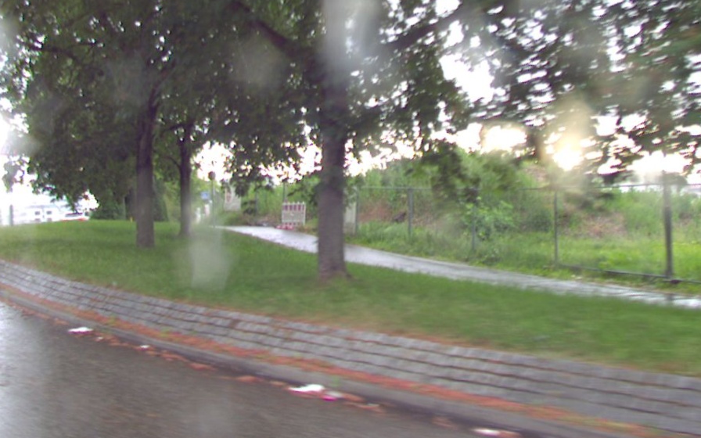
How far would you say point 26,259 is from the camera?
14.5 meters

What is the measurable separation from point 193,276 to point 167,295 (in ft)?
5.52

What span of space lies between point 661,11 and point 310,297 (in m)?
4.68

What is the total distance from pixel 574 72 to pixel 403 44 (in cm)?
267

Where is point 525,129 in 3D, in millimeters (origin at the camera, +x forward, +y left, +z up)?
(8115, -1762, 887)

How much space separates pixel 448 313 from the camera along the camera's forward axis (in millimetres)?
7614

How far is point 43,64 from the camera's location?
19.4m

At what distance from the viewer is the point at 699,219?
1150 inches

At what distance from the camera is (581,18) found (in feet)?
25.1

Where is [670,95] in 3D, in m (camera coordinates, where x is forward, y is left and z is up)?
(6.46, -2.54, 0.96)

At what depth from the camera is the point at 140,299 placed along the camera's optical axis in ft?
31.9

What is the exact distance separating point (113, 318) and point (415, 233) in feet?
52.9

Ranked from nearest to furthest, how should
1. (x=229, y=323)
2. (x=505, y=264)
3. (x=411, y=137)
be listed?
(x=229, y=323), (x=411, y=137), (x=505, y=264)

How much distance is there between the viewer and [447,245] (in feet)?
76.3

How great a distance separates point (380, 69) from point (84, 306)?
5072 mm

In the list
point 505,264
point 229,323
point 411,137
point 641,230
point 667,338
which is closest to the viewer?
point 667,338

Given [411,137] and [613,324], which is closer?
[613,324]

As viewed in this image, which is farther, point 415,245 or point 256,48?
point 415,245

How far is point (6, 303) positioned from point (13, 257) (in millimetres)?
3219

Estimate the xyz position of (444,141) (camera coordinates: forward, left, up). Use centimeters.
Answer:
(1304, -154, 125)

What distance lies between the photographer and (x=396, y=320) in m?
7.49

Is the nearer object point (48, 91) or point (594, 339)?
point (594, 339)

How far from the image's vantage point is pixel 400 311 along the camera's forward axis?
7.94 meters
